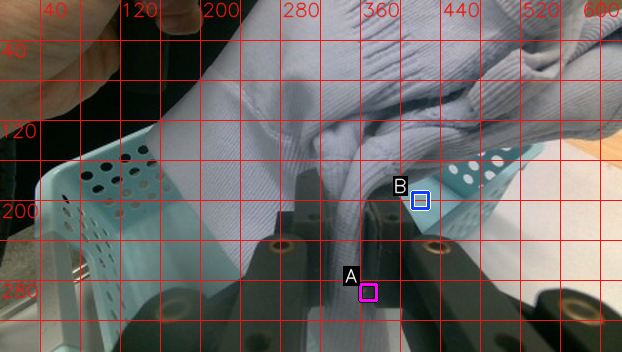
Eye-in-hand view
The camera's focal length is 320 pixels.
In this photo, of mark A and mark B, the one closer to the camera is mark A.
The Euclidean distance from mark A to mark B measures 21.0 centimetres.
